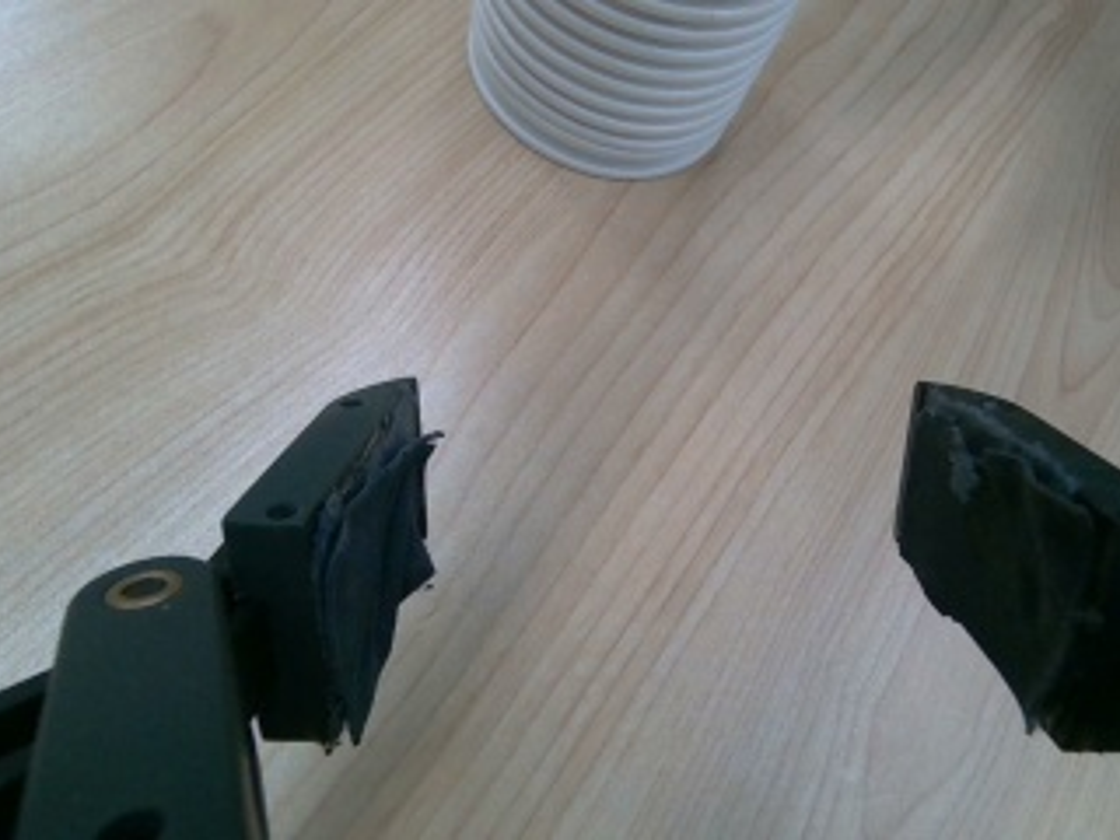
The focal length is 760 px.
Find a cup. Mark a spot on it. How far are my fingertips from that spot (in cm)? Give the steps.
Where the fingertips would meet: pixel (652, 470), depth ≈ 11.4 cm
Cup: pixel (617, 78), depth ≈ 16.3 cm
Ahead = object depth - fingertip depth = 16.3 - 11.4 = 4.9 cm
Right of the fingertips ≈ -0.3 cm
Down from the fingertips ≈ -8.1 cm
Distance = √(ahead² + right² + down²) = √(4.9² + (-0.3)² + (-8.1)²) = 9.5 cm
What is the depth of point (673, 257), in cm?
18.7
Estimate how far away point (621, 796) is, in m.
0.140
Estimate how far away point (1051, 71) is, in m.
0.251
